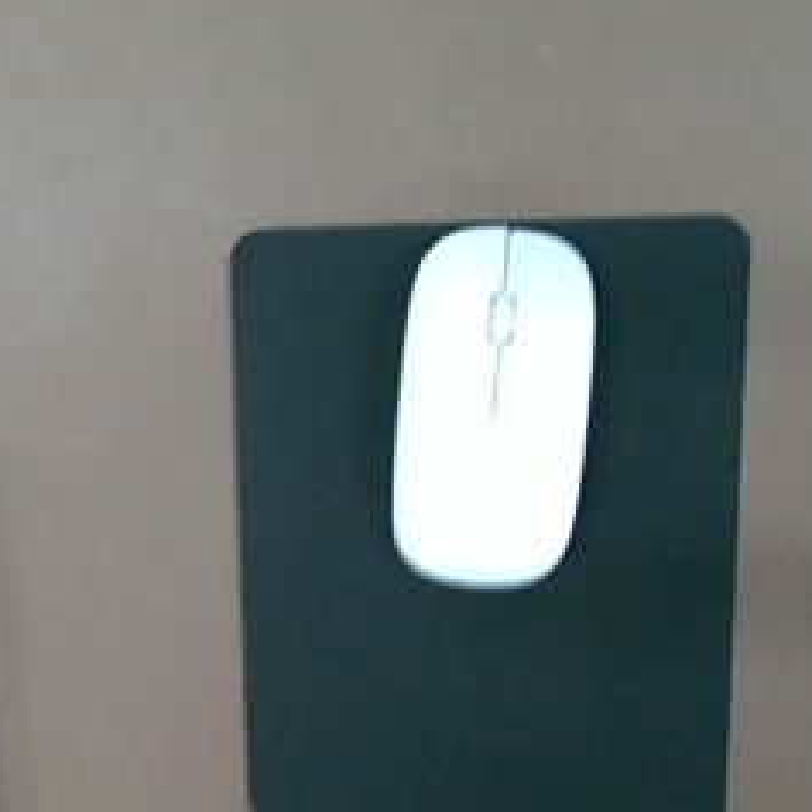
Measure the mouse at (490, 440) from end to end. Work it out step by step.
Actual span ≈ 11.3 cm
Edge pixels: (479, 585), (508, 227)
Span in pixels = √((508 - 479)² + (585 - 227)²) = 359 px
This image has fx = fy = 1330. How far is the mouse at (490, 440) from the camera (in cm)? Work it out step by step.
Distance = focal length · actual span / span in pixels = 1330 · 11.3 / 359 = 41.9 cm
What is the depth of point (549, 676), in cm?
45.1
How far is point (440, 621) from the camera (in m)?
0.45
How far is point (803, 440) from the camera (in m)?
0.42
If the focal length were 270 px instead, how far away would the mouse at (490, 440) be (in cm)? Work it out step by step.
Distance = focal length · actual span / span in pixels = 270 · 11.3 / 359 = 8.5 cm
